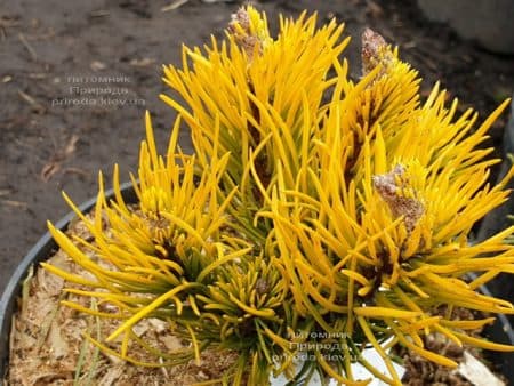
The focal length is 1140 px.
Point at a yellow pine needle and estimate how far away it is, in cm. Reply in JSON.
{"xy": [385, 313], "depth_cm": 44.3}
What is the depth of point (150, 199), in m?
0.464
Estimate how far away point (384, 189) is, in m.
0.419
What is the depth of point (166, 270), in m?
0.472
